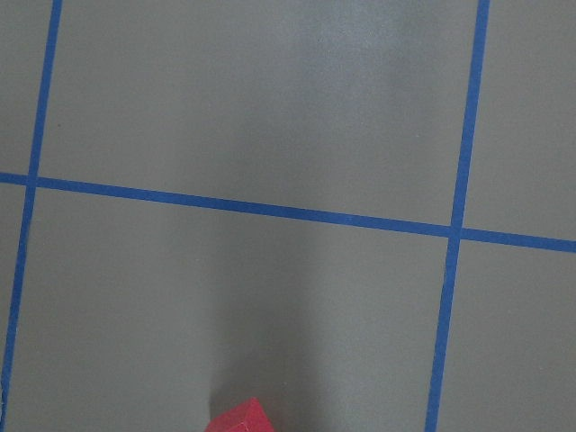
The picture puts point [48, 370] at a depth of 406mm.
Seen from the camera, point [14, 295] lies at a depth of 410mm.
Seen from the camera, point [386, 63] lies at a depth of 379mm.
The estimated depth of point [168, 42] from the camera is 398mm.
